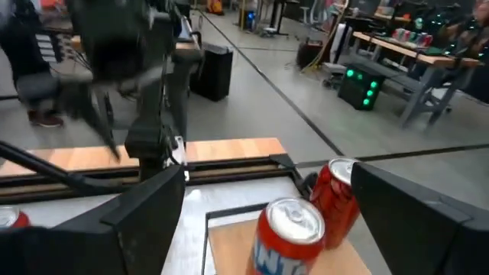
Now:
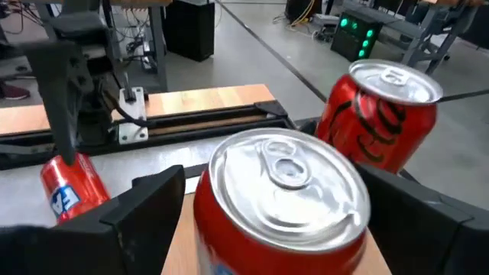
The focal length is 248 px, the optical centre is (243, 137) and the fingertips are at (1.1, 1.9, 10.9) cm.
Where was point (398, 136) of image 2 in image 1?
[351, 201]
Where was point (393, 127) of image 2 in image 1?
[348, 197]
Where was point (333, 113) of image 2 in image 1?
[320, 187]
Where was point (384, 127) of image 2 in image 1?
[344, 197]
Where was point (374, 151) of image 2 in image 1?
[339, 207]
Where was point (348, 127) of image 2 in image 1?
[327, 194]
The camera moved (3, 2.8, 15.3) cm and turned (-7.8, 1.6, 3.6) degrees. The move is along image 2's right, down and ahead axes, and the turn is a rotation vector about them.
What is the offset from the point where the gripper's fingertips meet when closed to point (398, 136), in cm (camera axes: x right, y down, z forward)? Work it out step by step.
In image 1: (351, 201)
Lens distortion: small
Without the rotation = (351, 201) rotated by (7.8, -1.6, -3.6) degrees = (343, 159)
Shift in x = 343 - 398 = -55 px
Pixels from centre = 343 - 243 = 100 px
Depth = (focal length * move right - pixels from centre * move ahead) / shift = (248 * 3 - 100 * 15.3) / (-55) = (744 - 1530) / (-55) = -786 / (-55) = 14.3 cm
Right of the camera = (x - centre x) * depth / focal length = (398 - 243) * 14.3 / 248 = 8.9 cm
Down from the camera = (y - centre y) * depth / focal length = (136 - 137) * 14.3 / 248 = -0.1 cm
Offset = (right, down, depth) - fingertips = (8.9, -0.1, 14.3) - (1.1, 1.9, 10.9) = (7.8, -2.0, 3.4) cm
Is that point where the fingertips would close? no
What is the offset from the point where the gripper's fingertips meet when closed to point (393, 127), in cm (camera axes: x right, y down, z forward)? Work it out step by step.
In image 1: (348, 197)
Lens distortion: small
Without the rotation = (348, 197) rotated by (7.8, -1.6, -3.6) degrees = (340, 156)
Shift in x = 340 - 393 = -53 px
Pixels from centre = 340 - 243 = 97 px
Depth = (focal length * move right - pixels from centre * move ahead) / shift = (248 * 3 - 97 * 15.3) / (-53) = (744 - 1484.1) / (-53) = -740.1 / (-53) = 14.0 cm
Right of the camera = (x - centre x) * depth / focal length = (393 - 243) * 14.0 / 248 = 8.5 cm
Down from the camera = (y - centre y) * depth / focal length = (127 - 137) * 14.0 / 248 = -0.6 cm
Offset = (right, down, depth) - fingertips = (8.5, -0.6, 14.0) - (1.1, 1.9, 10.9) = (7.4, -2.5, 3.1) cm
Is that point where the fingertips would close? no
